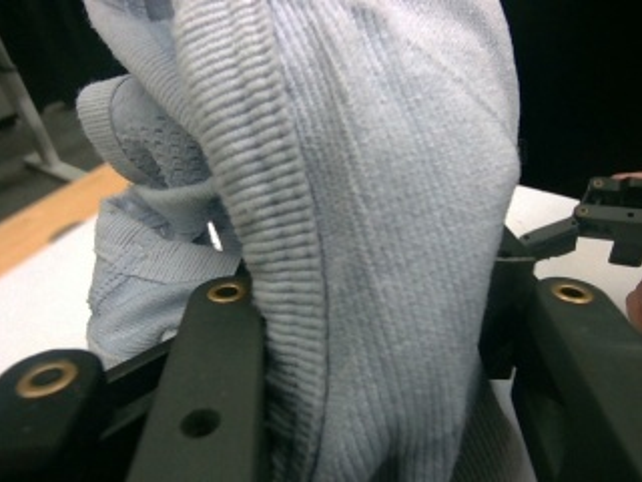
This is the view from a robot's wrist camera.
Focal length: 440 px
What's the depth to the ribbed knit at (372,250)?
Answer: ~2.6 inches
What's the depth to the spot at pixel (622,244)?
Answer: ~9.3 inches
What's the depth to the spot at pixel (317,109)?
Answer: ~2.6 inches
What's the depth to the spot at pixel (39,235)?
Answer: ~16.8 inches
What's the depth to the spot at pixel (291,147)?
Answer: ~2.6 inches
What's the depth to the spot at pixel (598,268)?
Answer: ~14.1 inches
